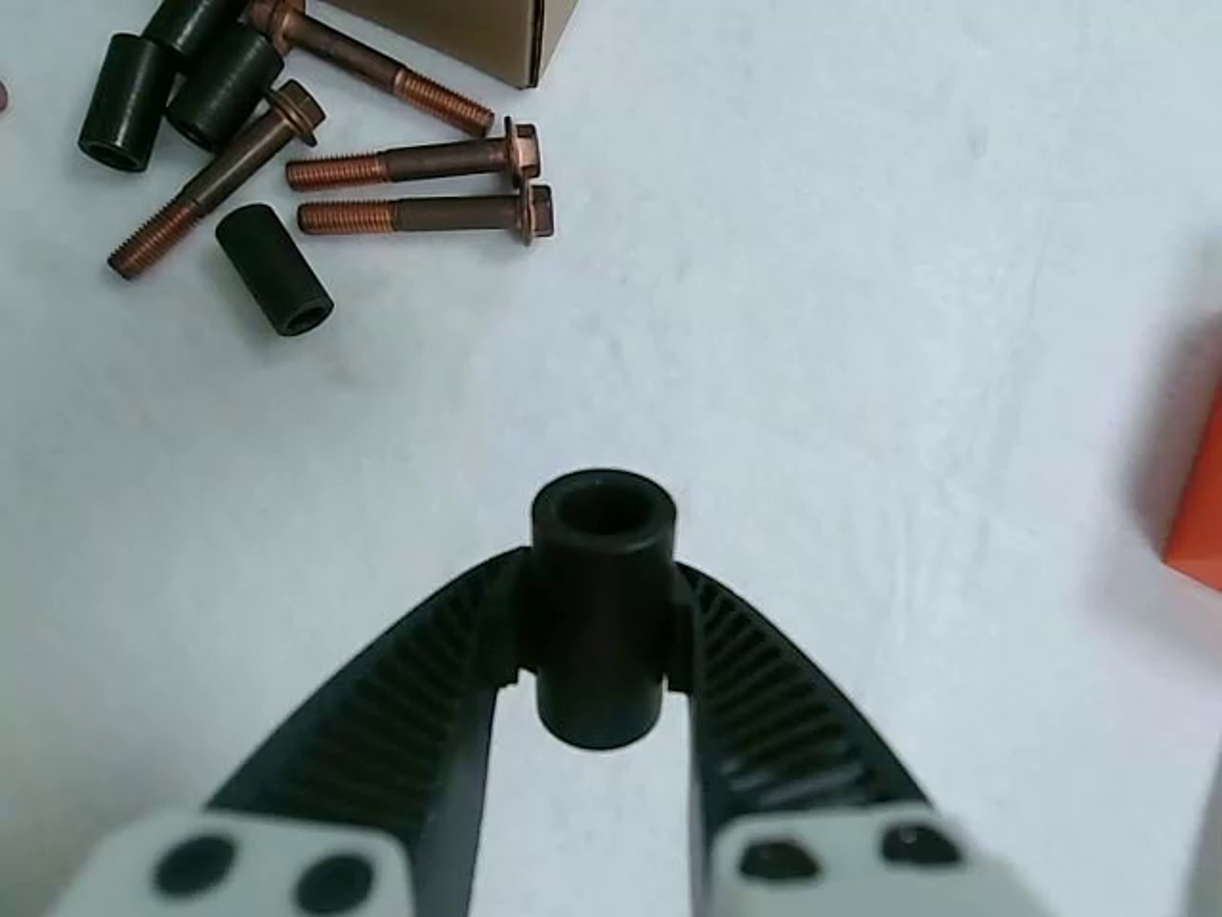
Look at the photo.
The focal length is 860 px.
1. Not the length, the width: how wide is the black sleeve at <606, 554>?
Something like 0.9 inches.
2. Along its longest axis, how long is the black sleeve at <606, 554>?
Best guess, 1.8 inches.
